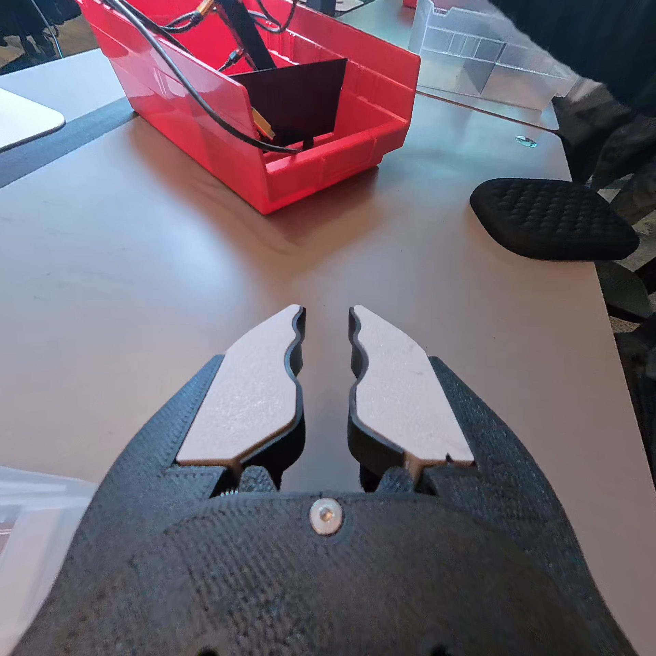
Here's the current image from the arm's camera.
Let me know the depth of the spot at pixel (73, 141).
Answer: 300 mm
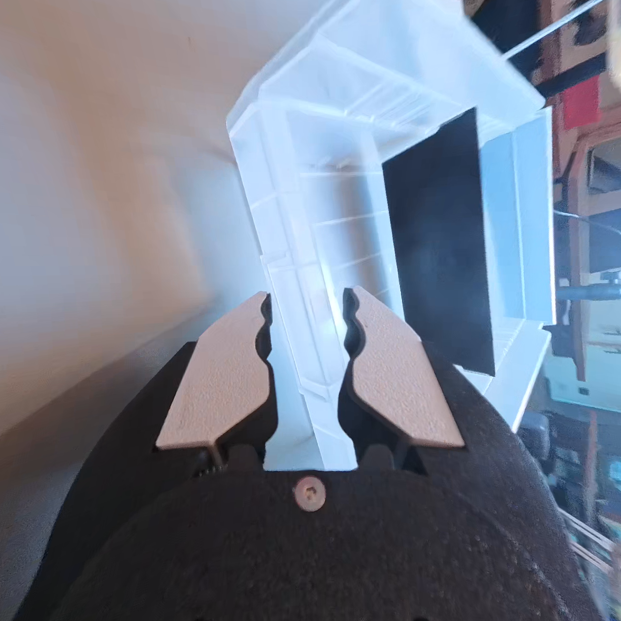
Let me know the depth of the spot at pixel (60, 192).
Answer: 103 mm
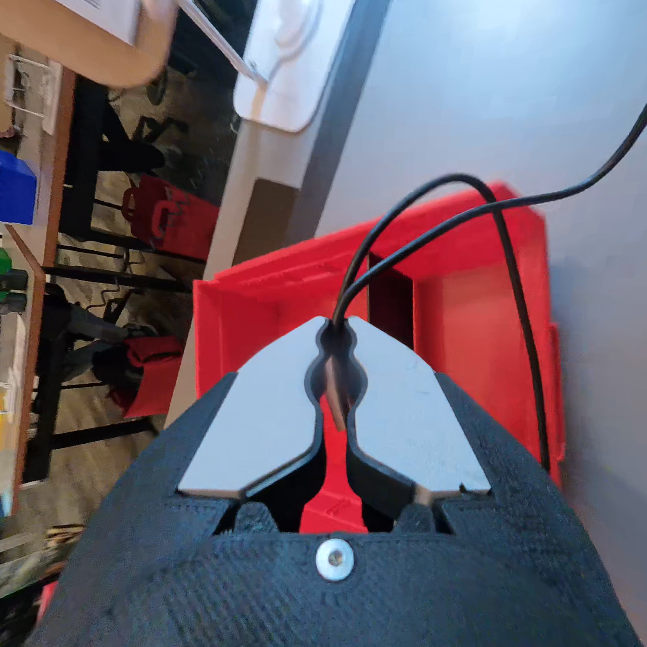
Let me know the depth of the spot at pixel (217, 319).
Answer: 335 mm
